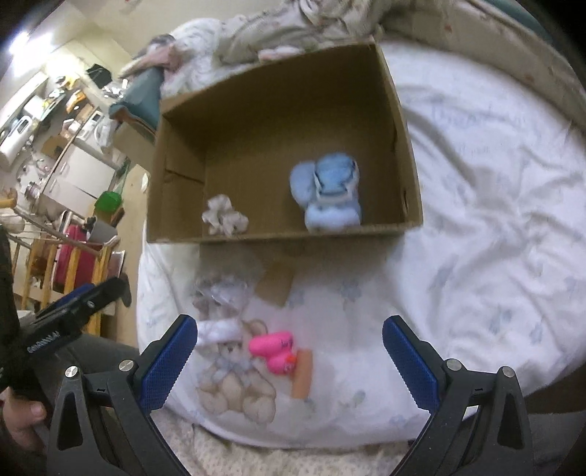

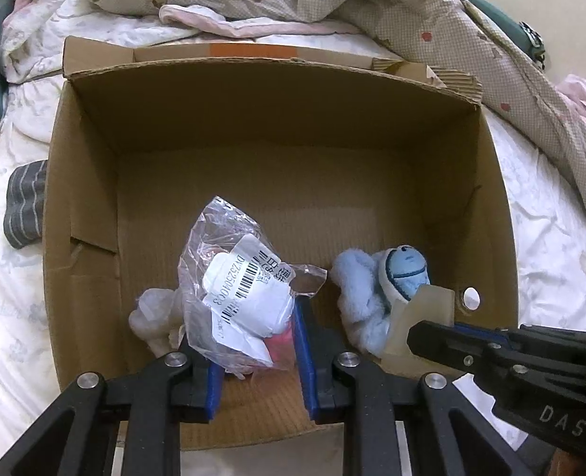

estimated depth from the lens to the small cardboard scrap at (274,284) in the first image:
25.1cm
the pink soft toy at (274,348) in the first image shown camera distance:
19.2cm
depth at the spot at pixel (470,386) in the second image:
22.2cm
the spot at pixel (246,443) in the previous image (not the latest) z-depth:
21.2cm
